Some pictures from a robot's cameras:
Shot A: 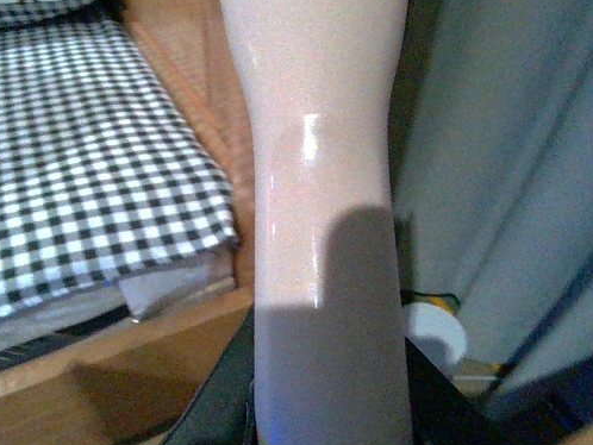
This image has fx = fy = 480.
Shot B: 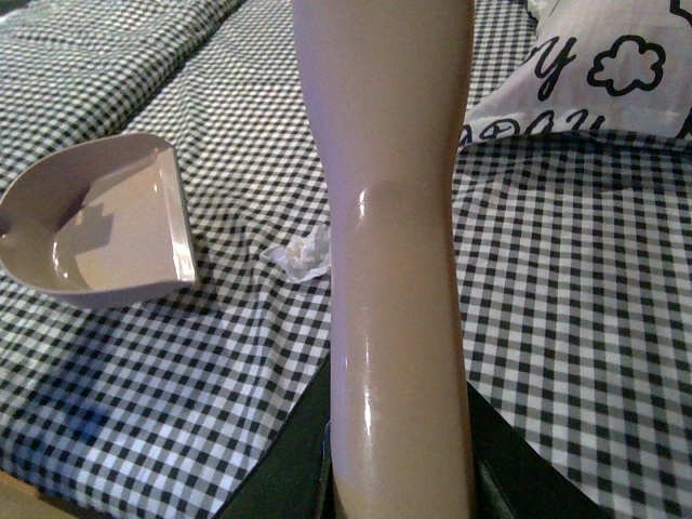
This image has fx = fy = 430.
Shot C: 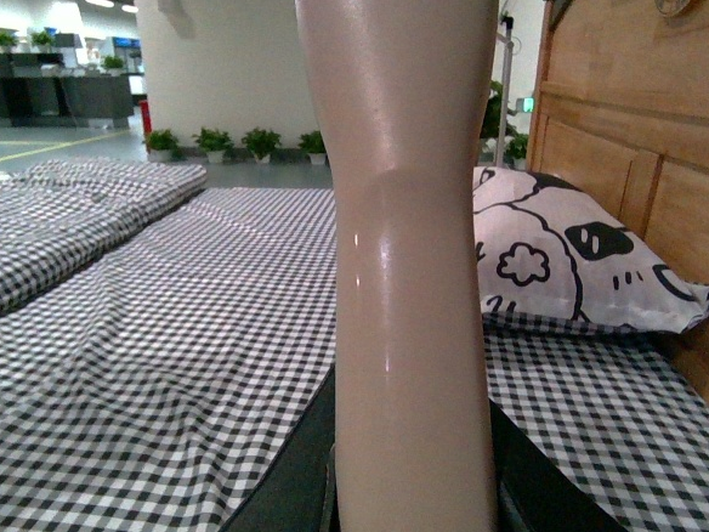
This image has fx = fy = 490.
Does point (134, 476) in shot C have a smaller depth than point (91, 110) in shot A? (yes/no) yes
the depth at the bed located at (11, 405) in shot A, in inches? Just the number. 14.8
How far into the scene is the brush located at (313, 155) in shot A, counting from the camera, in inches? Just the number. 3.1
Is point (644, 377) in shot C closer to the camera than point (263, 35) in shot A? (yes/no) no
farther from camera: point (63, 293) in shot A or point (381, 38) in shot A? point (63, 293) in shot A
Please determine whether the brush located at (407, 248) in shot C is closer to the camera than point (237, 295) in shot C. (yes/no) yes
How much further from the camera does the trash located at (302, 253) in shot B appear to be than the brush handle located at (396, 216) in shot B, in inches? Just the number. 16.9
